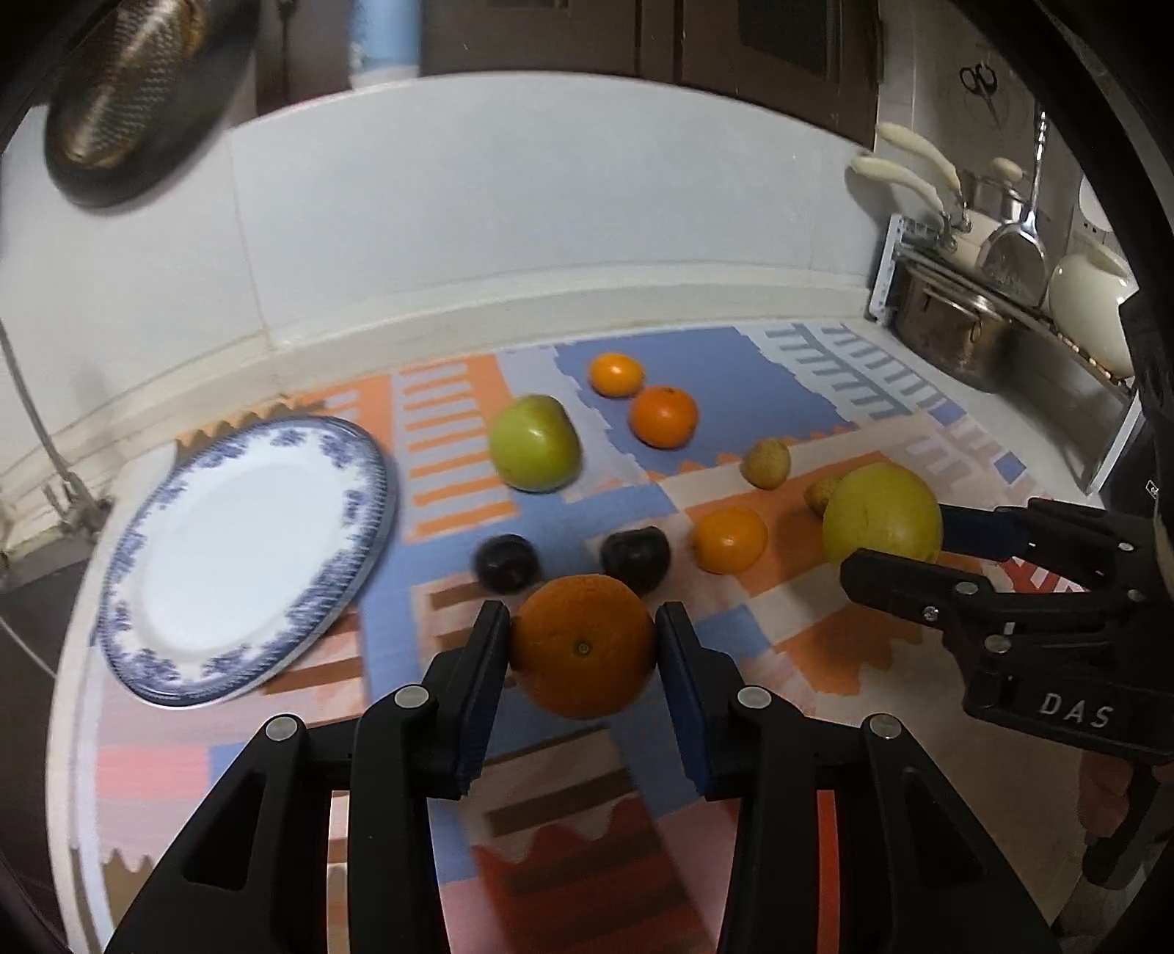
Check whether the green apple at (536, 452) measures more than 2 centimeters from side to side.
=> Yep.
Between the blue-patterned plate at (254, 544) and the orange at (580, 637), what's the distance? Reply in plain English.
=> Measured in 3D, the distance from the blue-patterned plate at (254, 544) to the orange at (580, 637) is 20.6 centimeters.
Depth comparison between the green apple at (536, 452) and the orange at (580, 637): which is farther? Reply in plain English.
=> Of the green apple at (536, 452) and the orange at (580, 637), the more remote from the camera is the green apple.
